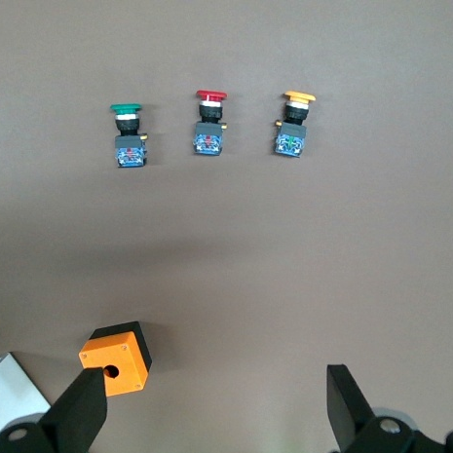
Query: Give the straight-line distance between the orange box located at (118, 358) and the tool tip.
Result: approximately 406 mm
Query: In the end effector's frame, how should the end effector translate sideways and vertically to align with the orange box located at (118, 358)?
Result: 156 mm to the left and 152 mm down
